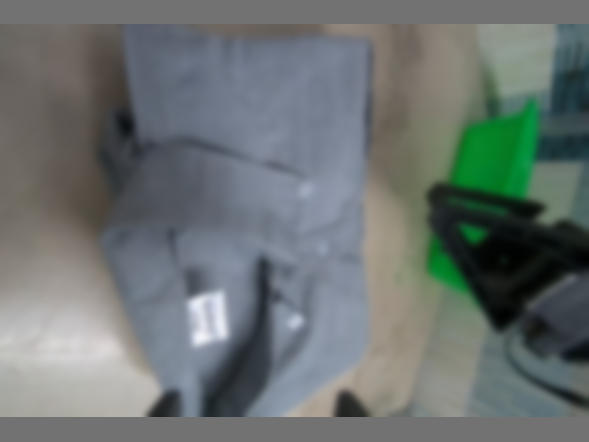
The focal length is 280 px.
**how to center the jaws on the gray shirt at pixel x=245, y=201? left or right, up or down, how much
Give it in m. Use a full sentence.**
The end effector points straight at the gray shirt at pixel x=245, y=201 after shifting 0.005m to the left and 0.039m up.

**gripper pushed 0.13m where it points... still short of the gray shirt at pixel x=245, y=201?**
Nope

